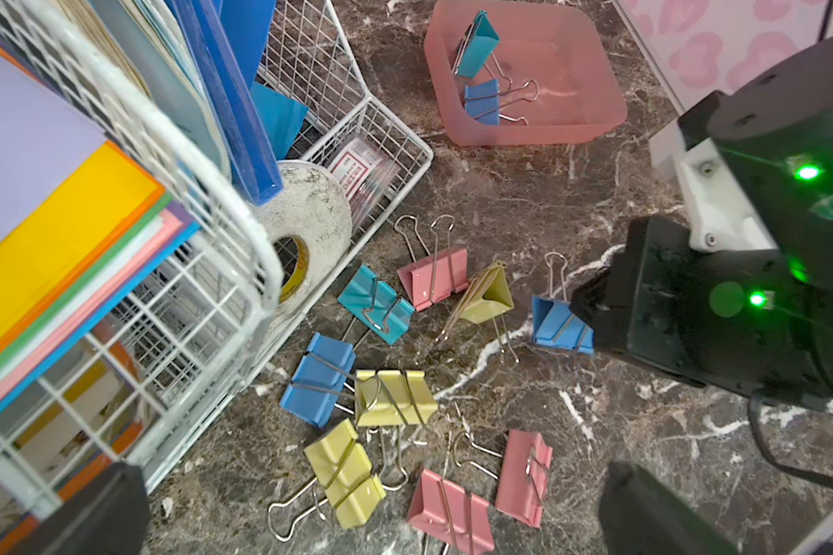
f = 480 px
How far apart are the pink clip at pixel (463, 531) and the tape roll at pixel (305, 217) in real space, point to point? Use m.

About 0.207 metres apart.

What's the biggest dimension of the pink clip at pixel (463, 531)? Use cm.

Probably 5.5 centimetres.

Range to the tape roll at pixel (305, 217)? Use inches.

Somewhere near 11.5 inches.

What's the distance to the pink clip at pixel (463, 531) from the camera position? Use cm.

Looks like 30.0 centimetres.

